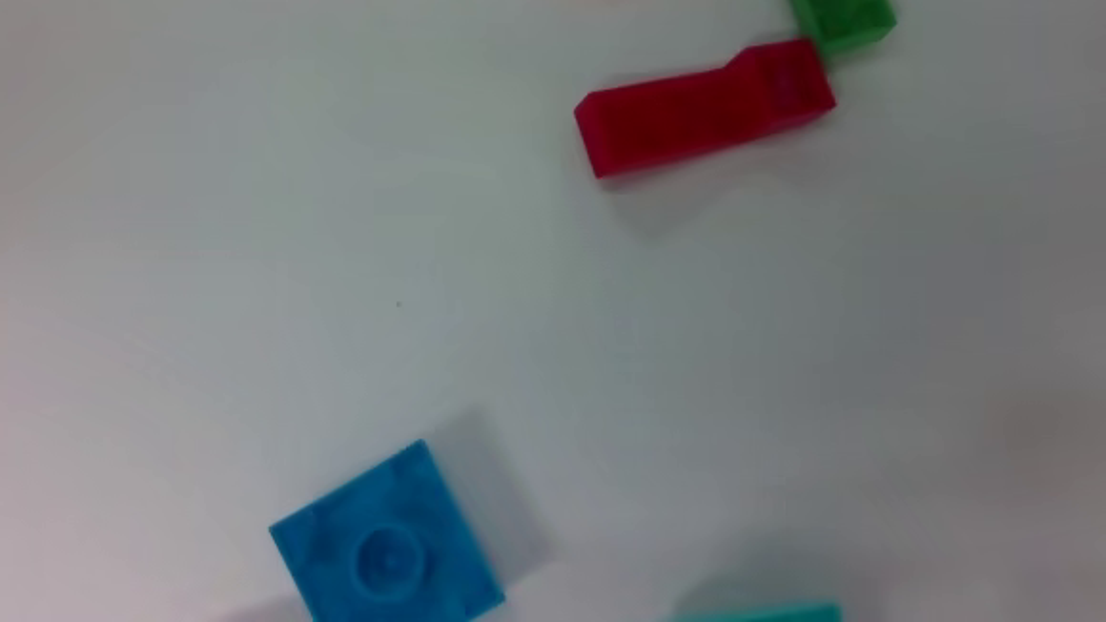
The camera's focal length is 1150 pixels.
A ruler laid along the dark red block at (651, 124) would read about 1.9 in.
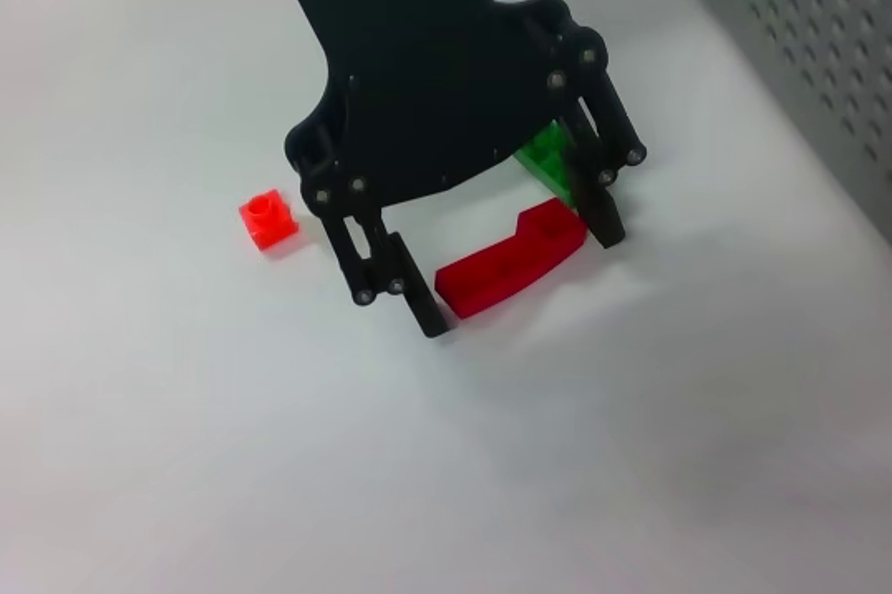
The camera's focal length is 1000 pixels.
A ruler laid along the red curved block at (491, 274) would read about 1.9 in.
